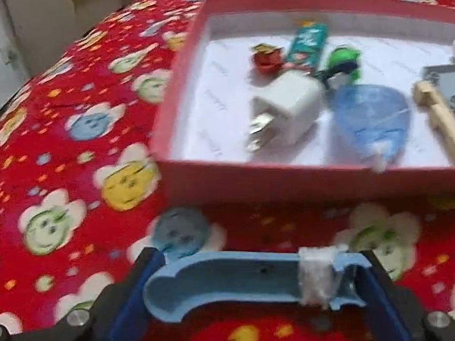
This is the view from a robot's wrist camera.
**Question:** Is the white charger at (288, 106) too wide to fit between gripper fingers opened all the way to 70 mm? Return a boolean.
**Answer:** false

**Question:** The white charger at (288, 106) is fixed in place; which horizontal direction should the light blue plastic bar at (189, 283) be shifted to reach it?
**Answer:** right

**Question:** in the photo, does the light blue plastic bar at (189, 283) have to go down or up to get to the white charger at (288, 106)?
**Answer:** up

